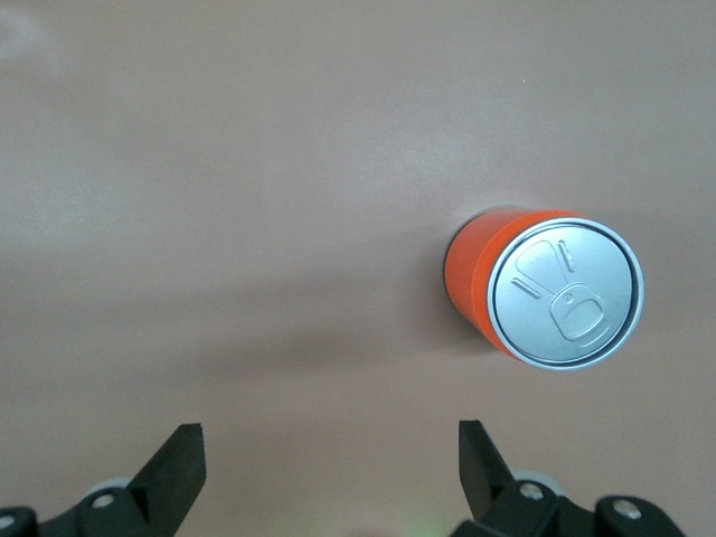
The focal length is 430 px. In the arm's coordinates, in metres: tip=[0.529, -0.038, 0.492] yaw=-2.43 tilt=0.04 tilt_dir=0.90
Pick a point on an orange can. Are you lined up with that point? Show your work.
Orange can: at (548, 282)
Where the gripper would land: (364, 269)
Gap right in the image ≈ 0.198 m
Gap up in the image ≈ 0.008 m (measured parallel to the ground, though from here the point appears below the landing spot)
Image right, in the arm's axes = (cos(yaw), sin(yaw)) = (cos(-2.43), sin(-2.43)) = (-0.757, -0.653)
Image up, in the arm's axes = (-sin(yaw), cos(yaw)) = (0.653, -0.757)
Move = gap right * image right + gap up * image up = 0.198 * (-0.757, -0.653) + 0.008 * (0.653, -0.757) = (-0.145, -0.135) m
Target = tip + move = (0.529, -0.038) + (-0.145, -0.135) = (0.384, -0.173) m
Length of the move = sqrt((-0.145)^2 + (-0.135)^2) = 0.198 m
Lined up (within 0.02 m)? 0.198 >= 0.02, so no
